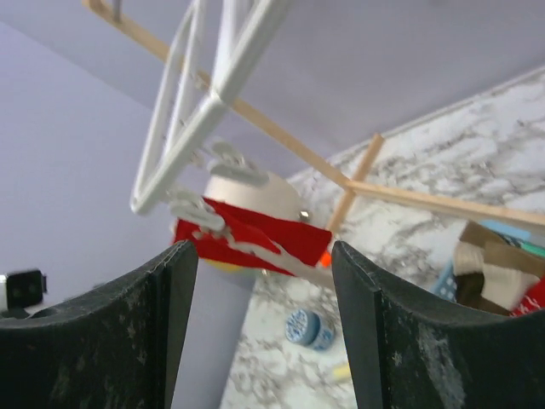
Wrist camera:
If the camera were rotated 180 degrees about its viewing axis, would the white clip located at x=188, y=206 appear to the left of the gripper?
no
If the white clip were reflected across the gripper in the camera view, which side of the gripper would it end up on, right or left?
right
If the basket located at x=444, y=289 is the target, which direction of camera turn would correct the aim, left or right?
right
